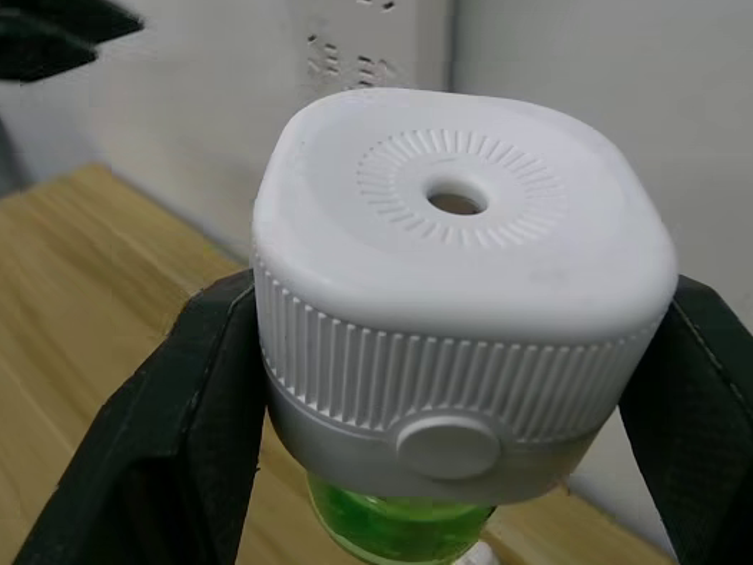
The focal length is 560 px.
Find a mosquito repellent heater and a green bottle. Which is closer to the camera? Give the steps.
Mosquito repellent heater: pixel (458, 309), depth ≈ 6.1 cm
Green bottle: pixel (394, 529), depth ≈ 9.0 cm
Comparison: 6.1 < 9.0
Closer: mosquito repellent heater
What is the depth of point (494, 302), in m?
0.062
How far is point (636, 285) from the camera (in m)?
0.066
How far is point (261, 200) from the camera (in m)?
0.074
